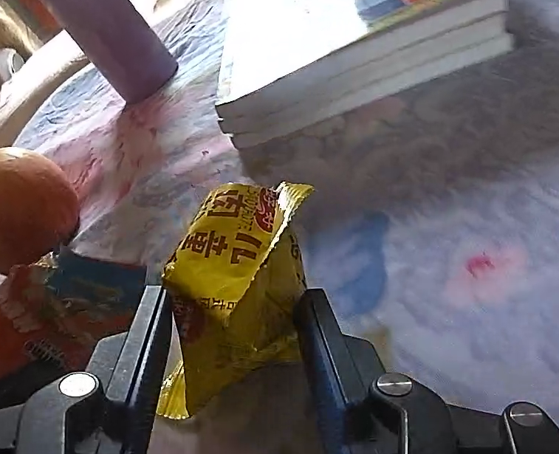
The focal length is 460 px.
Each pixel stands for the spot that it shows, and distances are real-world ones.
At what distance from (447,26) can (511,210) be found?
0.09 metres

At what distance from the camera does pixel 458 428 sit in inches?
2.97

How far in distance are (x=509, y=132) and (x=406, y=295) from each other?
0.223ft

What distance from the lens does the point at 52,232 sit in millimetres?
236

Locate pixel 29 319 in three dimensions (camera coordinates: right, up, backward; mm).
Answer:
(-95, -38, -155)

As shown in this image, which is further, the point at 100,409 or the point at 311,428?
the point at 311,428

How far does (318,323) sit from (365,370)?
1.9 cm

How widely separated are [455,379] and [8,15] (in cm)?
230.1

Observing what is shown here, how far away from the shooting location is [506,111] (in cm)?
14.6

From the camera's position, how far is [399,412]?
0.08 m

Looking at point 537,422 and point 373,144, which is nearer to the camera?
point 537,422

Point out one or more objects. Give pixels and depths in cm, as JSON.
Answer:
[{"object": "yellow snack wrapper", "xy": [238, 274], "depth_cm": 11.8}]

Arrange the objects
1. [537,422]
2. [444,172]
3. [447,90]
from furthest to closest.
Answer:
[447,90]
[444,172]
[537,422]

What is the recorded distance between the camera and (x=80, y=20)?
1.006ft

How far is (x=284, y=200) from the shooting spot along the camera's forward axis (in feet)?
0.42

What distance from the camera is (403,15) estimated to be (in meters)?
0.16

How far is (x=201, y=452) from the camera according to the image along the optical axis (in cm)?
12.1

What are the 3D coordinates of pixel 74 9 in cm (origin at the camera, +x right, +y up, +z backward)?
(-15.9, 16.9, -30.1)
